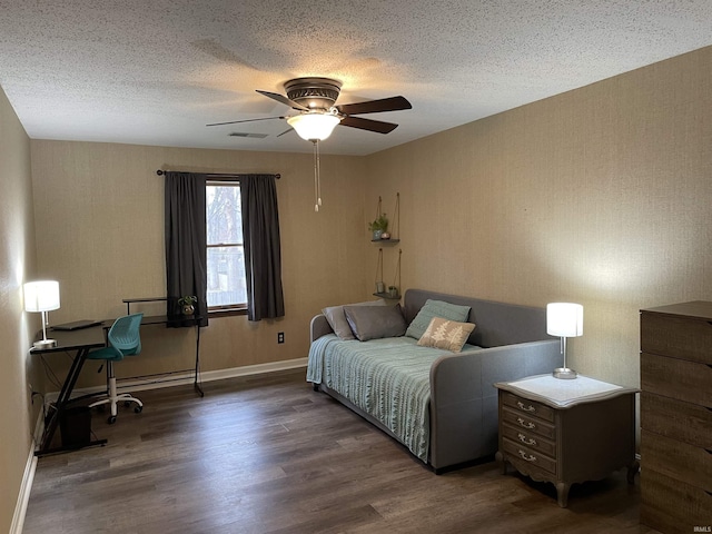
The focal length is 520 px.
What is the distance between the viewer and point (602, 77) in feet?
11.0

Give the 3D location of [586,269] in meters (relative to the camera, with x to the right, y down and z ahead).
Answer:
(1.60, 0.02, 3.62)

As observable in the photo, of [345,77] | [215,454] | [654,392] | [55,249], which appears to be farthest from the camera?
[55,249]

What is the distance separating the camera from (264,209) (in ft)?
19.2

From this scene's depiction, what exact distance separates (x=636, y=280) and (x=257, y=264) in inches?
151

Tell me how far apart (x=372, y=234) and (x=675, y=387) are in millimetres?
4171

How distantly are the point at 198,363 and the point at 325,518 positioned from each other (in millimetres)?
3198

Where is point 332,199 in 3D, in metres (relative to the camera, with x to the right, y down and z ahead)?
(-0.29, -0.82, 6.32)

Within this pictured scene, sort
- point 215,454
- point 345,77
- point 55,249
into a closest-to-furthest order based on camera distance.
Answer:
1. point 345,77
2. point 215,454
3. point 55,249

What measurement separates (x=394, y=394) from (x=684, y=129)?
248 cm

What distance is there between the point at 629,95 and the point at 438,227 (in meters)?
2.20

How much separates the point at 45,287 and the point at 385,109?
2.75 m

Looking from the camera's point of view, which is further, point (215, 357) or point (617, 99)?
point (215, 357)

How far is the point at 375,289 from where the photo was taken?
252 inches

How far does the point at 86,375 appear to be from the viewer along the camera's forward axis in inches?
203

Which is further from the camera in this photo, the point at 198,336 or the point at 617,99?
the point at 198,336

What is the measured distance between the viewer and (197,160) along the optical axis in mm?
5605

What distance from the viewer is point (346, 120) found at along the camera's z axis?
11.2 ft

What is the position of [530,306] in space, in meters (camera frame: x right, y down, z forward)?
(1.37, 0.31, 4.10)

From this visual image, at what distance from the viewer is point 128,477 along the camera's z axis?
135 inches

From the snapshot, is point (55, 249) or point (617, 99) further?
point (55, 249)

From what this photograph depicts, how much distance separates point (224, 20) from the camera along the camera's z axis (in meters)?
2.30

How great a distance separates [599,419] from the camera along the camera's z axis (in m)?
3.04
